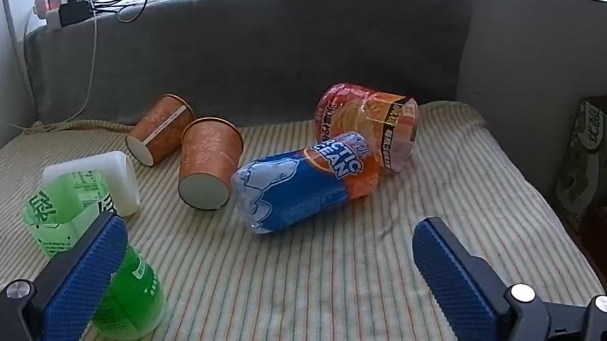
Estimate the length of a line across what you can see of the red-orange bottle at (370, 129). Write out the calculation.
True size: about 11.1 cm
Opposite edges: (315, 117), (414, 140)
Size in the image = sqrt((414 - 315)^2 + (140 - 117)^2) = 102 px
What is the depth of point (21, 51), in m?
0.622
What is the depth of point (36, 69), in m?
0.608
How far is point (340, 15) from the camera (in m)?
0.490
